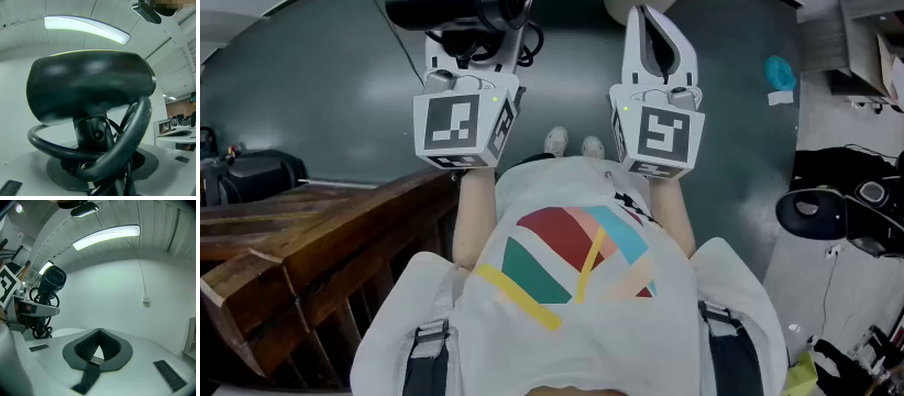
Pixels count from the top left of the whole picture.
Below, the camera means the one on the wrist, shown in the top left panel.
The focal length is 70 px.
Question: From the viewpoint of this shot, is pixel (150,135) under 50 centimetres away? (Y/N)
Answer: N

Question: Tell me the distance between the camera and pixel (102,129). Write numbers in words.
Answer: seven centimetres

Question: Work out how far pixel (151,56) is from the camera's viewpoint. Write numbers in words.
Answer: one hundred thirty-seven centimetres

Question: What's the z-distance of pixel (106,141) from the camera? Write numbers in words.
Answer: seven centimetres

Question: Depth of pixel (112,53) from the viewer? Write numbers in words.
Answer: seven centimetres

Question: Find out if pixel (162,115) is farther than 370 centimetres from the camera
(Y/N)
Answer: N

Question: What's the camera depth reading for pixel (138,75)? Write numbers in words.
Answer: seven centimetres

